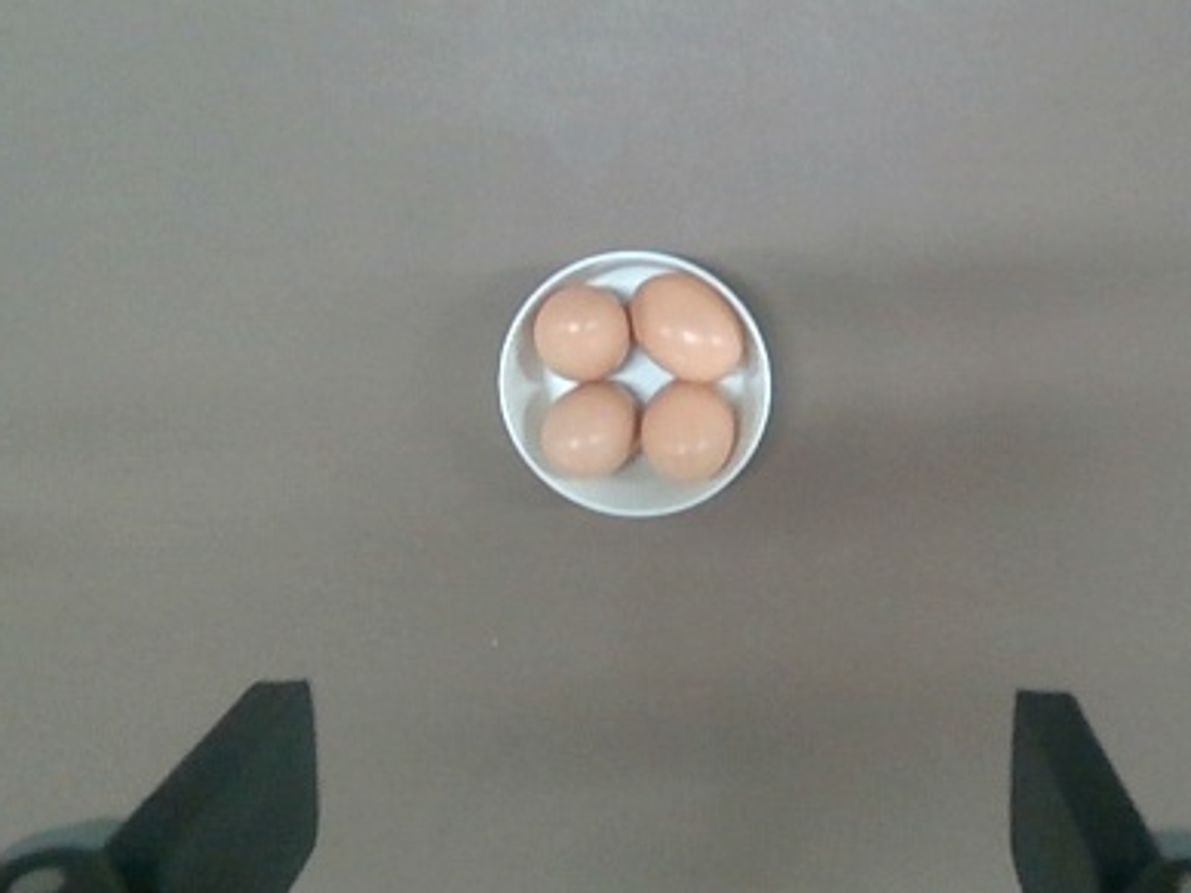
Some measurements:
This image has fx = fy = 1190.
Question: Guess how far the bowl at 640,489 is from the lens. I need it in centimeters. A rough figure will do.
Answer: 54 centimeters

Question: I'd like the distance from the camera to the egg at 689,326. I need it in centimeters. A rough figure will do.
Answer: 52 centimeters

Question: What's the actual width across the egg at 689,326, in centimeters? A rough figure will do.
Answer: 5 centimeters

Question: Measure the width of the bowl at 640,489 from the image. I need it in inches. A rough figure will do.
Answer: 5 inches

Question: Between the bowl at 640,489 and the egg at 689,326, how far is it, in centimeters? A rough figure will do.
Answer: 8 centimeters

